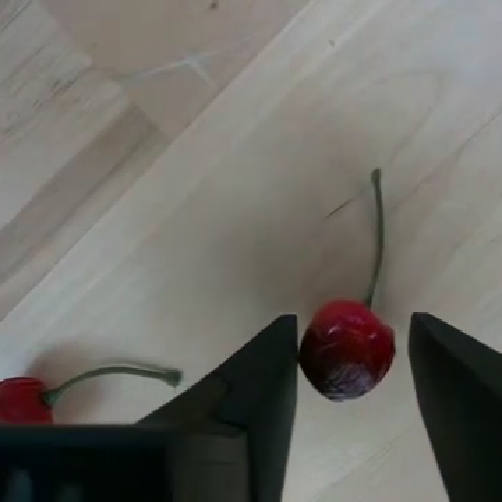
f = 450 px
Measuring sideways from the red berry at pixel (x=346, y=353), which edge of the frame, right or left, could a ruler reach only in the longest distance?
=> Left.
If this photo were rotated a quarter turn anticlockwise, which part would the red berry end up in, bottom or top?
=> Top.
